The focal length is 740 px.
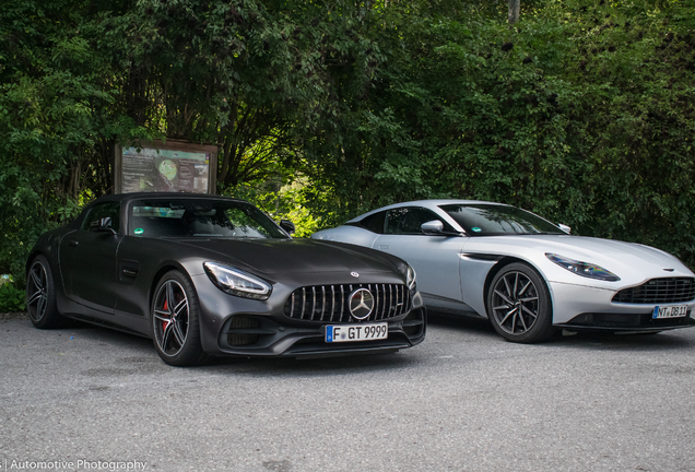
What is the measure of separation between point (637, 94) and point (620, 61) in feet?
2.20

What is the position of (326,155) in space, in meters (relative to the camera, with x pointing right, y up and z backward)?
(-0.36, 1.36, -12.55)

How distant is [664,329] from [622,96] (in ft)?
24.9

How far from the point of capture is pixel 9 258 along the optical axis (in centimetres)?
854

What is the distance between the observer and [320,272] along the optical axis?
537 cm

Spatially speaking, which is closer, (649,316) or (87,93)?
(649,316)

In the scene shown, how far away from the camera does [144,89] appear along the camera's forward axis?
1032cm

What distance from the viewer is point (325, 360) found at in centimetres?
593

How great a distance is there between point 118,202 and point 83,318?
42.9 inches

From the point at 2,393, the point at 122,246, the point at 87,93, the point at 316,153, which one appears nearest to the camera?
the point at 2,393

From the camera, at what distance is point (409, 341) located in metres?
5.68

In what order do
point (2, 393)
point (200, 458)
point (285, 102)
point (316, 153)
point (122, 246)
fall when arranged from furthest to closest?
point (316, 153) → point (285, 102) → point (122, 246) → point (2, 393) → point (200, 458)

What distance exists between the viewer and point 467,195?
1282 cm

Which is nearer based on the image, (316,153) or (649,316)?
(649,316)

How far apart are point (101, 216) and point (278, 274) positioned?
2560 millimetres

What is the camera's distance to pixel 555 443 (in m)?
3.73

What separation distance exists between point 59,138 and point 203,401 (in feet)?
16.6

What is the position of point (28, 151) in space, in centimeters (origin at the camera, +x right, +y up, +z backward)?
(-352, 94, -820)

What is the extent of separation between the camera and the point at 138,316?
19.2ft

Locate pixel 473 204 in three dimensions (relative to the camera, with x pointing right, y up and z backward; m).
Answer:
(1.43, 0.35, -8.41)

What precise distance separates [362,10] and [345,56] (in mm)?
970

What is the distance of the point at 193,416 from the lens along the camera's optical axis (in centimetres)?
409

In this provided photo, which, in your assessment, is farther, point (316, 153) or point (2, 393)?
point (316, 153)
